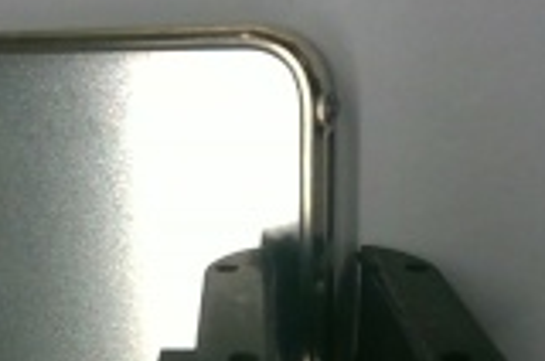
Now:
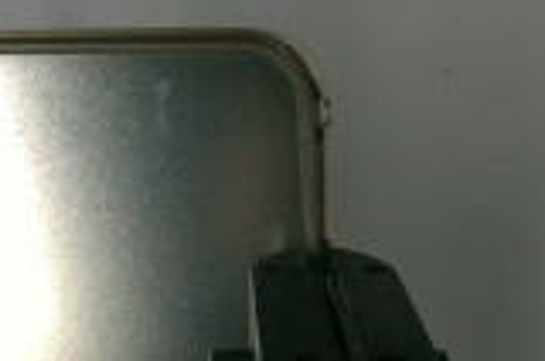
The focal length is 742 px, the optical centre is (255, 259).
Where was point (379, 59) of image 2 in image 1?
out of view
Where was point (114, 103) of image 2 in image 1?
moved
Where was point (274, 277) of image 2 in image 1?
on the gripper
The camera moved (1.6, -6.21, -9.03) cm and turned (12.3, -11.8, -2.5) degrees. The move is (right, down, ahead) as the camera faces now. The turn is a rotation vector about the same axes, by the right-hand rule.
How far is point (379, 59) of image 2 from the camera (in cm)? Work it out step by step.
Match in image 1: out of view, so can't triangulate
Estimated depth: about 18.1 cm
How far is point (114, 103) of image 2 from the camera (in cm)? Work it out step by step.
Match in image 1: it moved, so can't triangulate
Estimated depth: about 10.0 cm
